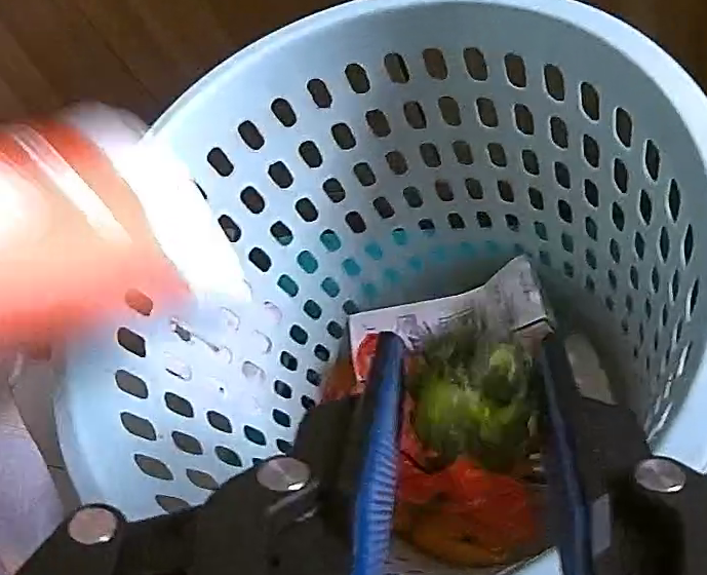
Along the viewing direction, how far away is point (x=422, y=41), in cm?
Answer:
27.7 centimeters
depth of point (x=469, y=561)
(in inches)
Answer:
12.3 inches
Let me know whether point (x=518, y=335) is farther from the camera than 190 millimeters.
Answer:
Yes
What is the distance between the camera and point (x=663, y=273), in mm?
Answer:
242 millimeters
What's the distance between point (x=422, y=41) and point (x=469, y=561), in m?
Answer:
0.265 meters
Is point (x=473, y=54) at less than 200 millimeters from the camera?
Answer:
No
